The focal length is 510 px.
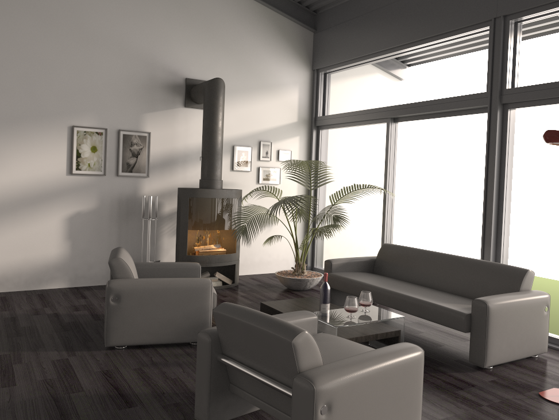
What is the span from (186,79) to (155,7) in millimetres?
958

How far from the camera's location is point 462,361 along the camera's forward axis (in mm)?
4093

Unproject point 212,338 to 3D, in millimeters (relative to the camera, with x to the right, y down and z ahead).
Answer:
(-363, 690, 2784)

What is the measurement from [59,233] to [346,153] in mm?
4384

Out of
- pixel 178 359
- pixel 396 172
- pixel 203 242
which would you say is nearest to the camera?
pixel 178 359

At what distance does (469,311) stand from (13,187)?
4925 mm

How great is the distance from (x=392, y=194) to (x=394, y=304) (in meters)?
2.21

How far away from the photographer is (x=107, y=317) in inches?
157

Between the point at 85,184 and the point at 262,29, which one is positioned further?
the point at 262,29

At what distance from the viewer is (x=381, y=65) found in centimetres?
837

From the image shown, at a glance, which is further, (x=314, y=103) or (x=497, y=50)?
(x=314, y=103)

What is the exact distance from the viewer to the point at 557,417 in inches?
124

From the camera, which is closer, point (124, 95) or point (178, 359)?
point (178, 359)

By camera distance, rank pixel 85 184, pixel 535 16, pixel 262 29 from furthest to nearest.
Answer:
pixel 262 29, pixel 85 184, pixel 535 16

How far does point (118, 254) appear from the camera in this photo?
167 inches

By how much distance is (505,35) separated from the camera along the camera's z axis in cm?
490

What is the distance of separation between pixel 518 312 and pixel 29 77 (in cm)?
553

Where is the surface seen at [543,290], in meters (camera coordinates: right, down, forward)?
(3.66, 1.12, 7.05)

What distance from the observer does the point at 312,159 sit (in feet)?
25.3

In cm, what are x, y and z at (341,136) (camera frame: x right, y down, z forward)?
(99, -118, 807)

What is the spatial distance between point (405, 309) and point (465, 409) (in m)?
1.31

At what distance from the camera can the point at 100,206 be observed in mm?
6256

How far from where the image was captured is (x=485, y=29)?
5.15 m
